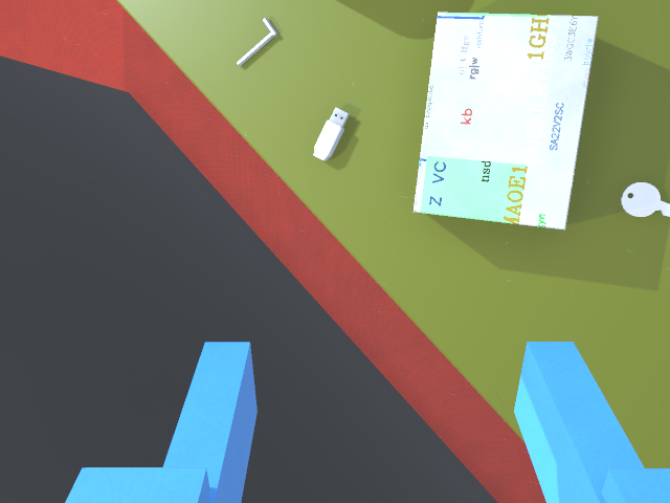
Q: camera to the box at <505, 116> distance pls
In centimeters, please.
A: It's 39.2 centimetres away.
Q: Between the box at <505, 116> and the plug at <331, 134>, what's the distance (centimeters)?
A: I'd say 13.8 centimetres.
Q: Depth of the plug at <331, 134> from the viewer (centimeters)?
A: I'd say 46.1 centimetres.
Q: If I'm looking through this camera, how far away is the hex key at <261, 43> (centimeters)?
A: Approximately 47.7 centimetres.
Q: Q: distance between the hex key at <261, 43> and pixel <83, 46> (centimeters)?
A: My estimate is 124.1 centimetres.
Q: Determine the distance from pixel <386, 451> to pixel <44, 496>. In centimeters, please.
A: Just about 68.8 centimetres.
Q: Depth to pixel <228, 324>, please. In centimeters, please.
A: Estimated at 99.7 centimetres.
